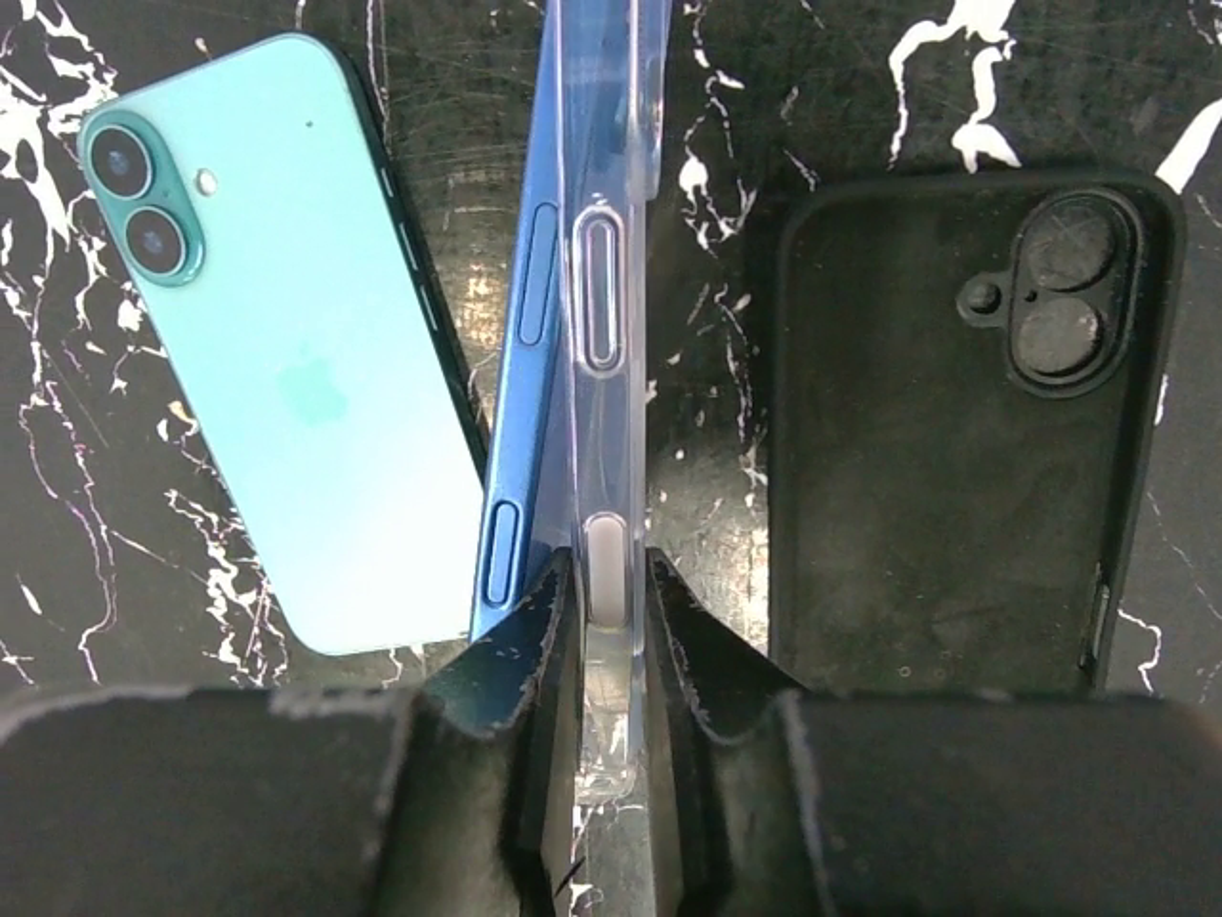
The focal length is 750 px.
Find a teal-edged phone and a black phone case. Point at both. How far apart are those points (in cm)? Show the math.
Teal-edged phone: at (239, 180), depth ≈ 16.6 cm
Black phone case: at (957, 476), depth ≈ 16.7 cm
Difference across the image ≈ 17.4 cm
Depth difference = 16.7 − 16.6 = 0.1 cm
Straight-line distance = √(difference across the image² + depth difference²) = √(17.4² + 0.1²) = 17.4 cm
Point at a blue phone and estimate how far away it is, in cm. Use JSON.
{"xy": [527, 488], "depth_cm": 12.6}
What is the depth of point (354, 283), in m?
0.171
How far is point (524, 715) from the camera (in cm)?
7.0
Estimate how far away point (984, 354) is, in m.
0.157
